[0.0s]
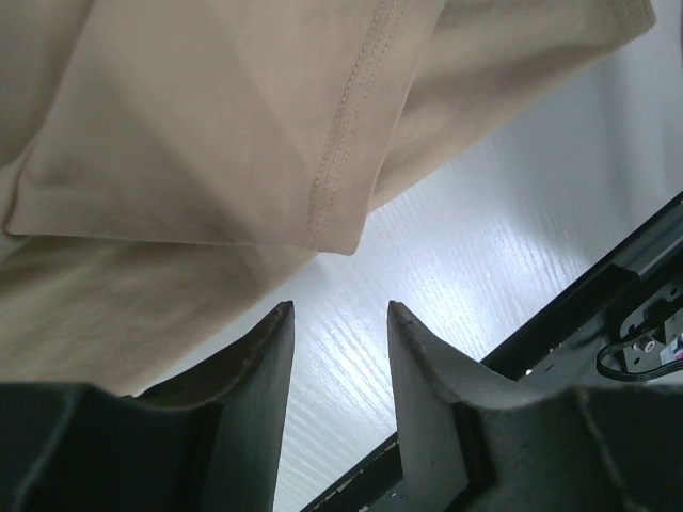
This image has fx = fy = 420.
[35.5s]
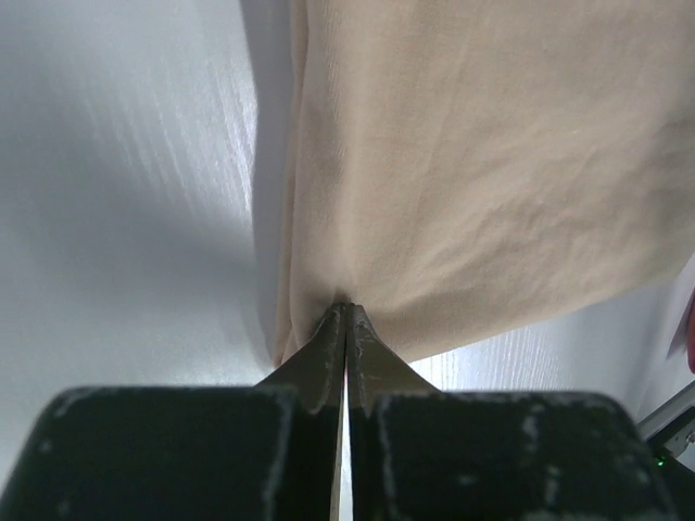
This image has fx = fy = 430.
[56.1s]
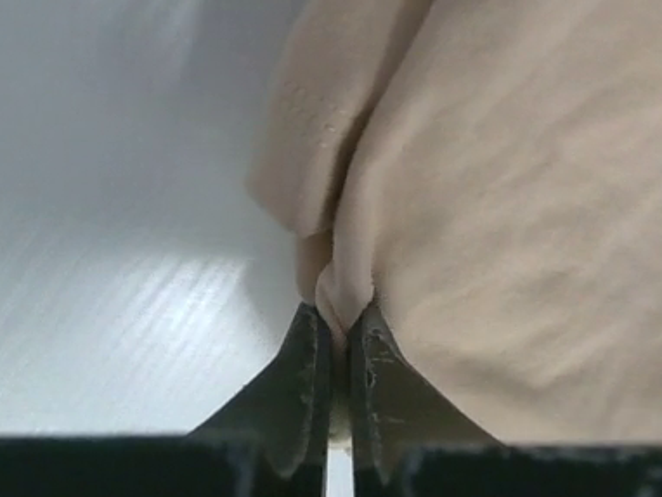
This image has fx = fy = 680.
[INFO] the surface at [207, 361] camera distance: 16.6 centimetres.
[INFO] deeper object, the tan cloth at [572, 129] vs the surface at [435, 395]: The tan cloth at [572, 129].
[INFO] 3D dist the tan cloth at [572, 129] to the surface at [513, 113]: 1.9 centimetres.
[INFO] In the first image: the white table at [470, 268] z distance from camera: 20.2 centimetres.
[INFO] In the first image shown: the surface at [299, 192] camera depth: 14.2 centimetres.
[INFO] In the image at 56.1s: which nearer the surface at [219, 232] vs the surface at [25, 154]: The surface at [25, 154].
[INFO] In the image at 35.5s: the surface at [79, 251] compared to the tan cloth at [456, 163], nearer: The surface at [79, 251].
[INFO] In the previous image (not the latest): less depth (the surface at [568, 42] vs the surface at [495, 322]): The surface at [568, 42].
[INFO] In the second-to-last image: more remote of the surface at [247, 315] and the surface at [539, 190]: The surface at [539, 190].
